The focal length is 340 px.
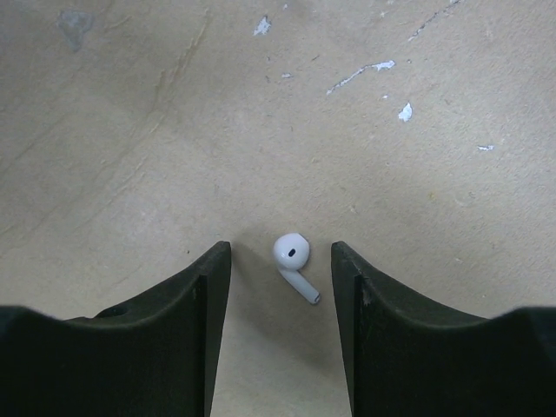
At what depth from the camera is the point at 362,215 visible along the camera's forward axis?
15.0 cm

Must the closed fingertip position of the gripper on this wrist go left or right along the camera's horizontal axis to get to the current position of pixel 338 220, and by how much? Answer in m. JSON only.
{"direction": "right", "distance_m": 0.025}

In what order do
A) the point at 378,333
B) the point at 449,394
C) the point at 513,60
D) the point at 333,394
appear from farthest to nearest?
the point at 333,394 > the point at 513,60 > the point at 378,333 > the point at 449,394

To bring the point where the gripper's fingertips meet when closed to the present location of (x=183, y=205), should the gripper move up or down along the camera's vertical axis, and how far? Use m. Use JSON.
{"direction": "up", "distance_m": 0.019}

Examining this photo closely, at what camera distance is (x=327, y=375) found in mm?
160

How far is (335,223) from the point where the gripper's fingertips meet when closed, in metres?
0.03

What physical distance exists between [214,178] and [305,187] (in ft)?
0.14

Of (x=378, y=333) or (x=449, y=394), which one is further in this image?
(x=378, y=333)

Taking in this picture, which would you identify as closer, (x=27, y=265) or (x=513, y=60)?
(x=513, y=60)

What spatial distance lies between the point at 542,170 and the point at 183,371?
15.6cm

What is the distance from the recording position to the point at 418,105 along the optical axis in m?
0.14

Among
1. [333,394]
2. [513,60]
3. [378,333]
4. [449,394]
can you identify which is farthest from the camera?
[333,394]

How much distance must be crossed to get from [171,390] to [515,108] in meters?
0.16

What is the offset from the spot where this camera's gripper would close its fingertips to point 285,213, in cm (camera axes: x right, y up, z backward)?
(0.2, 1.6, -0.3)

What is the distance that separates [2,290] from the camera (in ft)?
0.56

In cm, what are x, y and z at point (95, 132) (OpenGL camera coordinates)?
(-8.7, 3.7, -15.6)

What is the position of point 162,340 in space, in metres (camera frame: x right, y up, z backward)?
(-0.024, -0.025, -0.066)

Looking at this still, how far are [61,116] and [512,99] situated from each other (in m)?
0.20

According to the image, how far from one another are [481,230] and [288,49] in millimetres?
114

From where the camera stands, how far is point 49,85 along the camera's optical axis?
0.510 ft

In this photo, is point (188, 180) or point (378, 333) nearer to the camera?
point (378, 333)

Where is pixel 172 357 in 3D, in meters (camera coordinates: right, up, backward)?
(-0.023, -0.030, -0.071)

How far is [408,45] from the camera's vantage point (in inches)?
5.55

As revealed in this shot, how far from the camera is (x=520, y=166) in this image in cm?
14.2

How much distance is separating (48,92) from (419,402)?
187 mm

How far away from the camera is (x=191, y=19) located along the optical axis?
14.7 cm

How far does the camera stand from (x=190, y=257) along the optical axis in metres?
0.16
